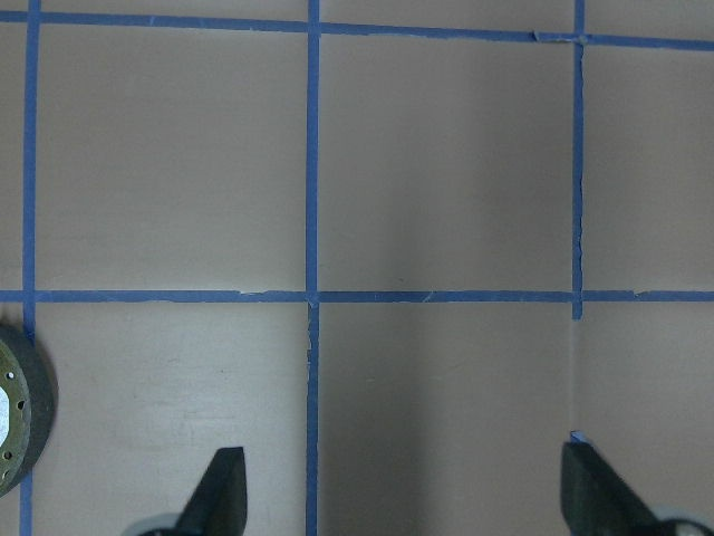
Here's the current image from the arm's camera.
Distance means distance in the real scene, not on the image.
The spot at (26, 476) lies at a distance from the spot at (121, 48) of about 374 mm.
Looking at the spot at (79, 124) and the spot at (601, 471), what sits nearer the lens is the spot at (601, 471).
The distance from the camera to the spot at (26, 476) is 435 mm.
